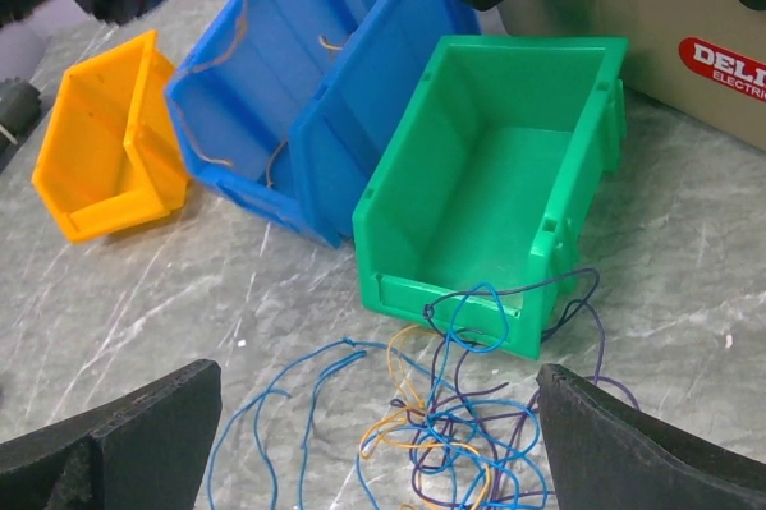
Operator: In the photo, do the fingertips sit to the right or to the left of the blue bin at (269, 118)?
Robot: Right
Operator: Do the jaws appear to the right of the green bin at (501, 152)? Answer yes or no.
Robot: No
